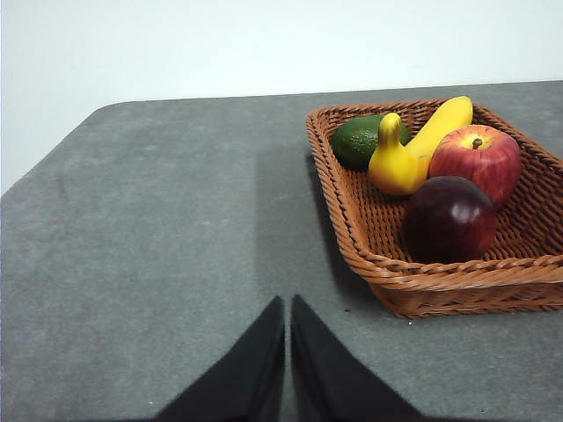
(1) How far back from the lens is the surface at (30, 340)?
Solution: 0.265 meters.
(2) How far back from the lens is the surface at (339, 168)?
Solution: 0.416 meters.
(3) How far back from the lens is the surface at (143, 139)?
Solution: 0.553 meters.
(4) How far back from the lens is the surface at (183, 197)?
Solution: 0.416 meters.
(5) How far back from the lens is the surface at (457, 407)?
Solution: 0.219 meters.
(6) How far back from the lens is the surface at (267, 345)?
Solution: 0.091 meters.
